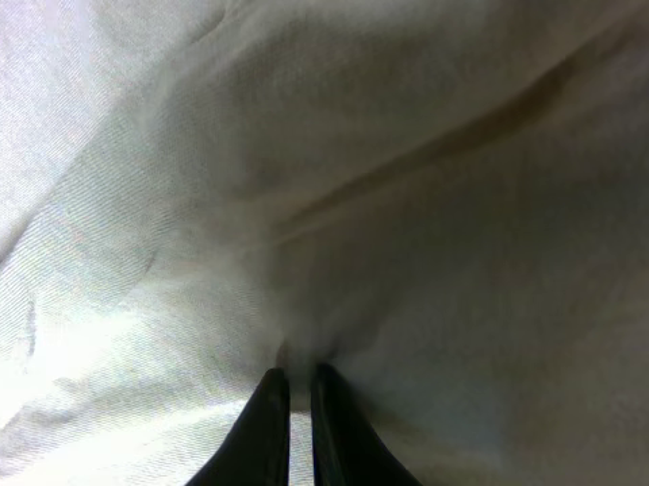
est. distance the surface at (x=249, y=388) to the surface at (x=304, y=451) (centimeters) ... 1.9
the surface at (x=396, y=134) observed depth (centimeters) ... 7.7
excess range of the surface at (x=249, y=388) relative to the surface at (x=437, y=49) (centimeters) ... 3.2
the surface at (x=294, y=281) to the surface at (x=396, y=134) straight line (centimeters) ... 3.6
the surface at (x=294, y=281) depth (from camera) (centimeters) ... 9.1
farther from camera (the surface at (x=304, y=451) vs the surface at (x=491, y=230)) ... surface at (x=304, y=451)
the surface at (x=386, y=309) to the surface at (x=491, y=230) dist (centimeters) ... 2.4
